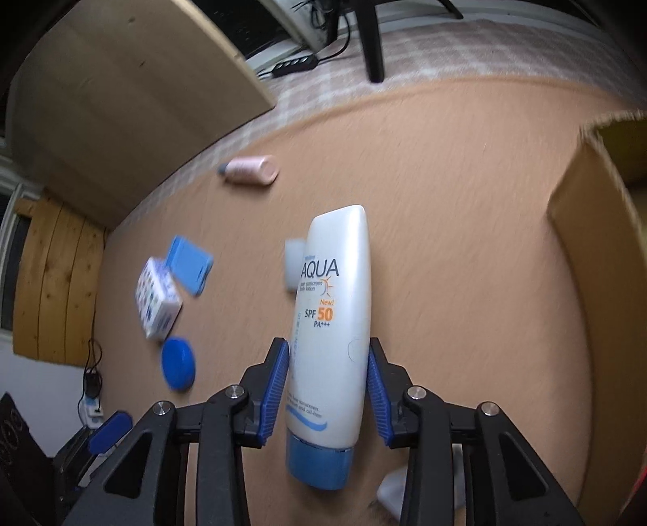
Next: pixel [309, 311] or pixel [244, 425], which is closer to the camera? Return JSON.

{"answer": "pixel [244, 425]"}

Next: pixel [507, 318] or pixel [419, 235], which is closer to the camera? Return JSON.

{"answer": "pixel [507, 318]"}

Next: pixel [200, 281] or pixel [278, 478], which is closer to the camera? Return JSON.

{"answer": "pixel [278, 478]"}

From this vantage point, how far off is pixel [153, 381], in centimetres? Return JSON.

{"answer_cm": 23.0}

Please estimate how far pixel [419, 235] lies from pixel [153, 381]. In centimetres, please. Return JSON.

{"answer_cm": 31.3}

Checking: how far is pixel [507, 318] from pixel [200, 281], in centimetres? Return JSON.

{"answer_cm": 22.4}

